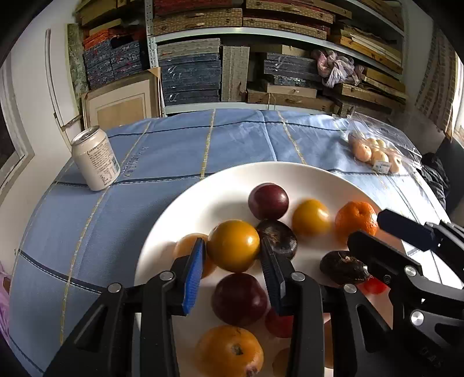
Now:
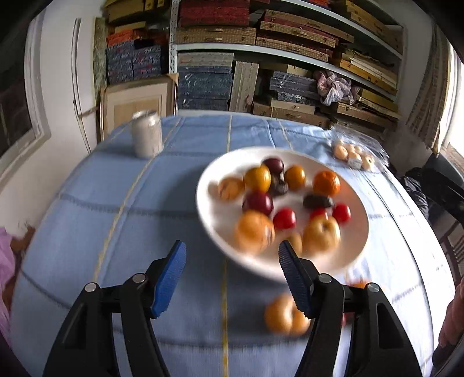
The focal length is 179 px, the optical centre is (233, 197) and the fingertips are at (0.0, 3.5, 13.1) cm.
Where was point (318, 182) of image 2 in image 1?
[345, 224]
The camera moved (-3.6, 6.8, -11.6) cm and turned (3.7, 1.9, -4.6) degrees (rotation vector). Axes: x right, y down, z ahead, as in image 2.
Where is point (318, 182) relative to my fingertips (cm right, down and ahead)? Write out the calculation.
Same point in image 1: (345, 224)
Lens distortion: too large to triangulate
Depth by eye ≈ 26.2 cm
Right of the camera ≈ 13.7 cm
Down from the camera ≈ -2.3 cm
Offset = (right, down, depth) - fingertips = (13.7, -2.3, 26.2) - (0.0, 3.5, 13.1) = (13.7, -5.8, 13.1) cm
Between the fingers? no
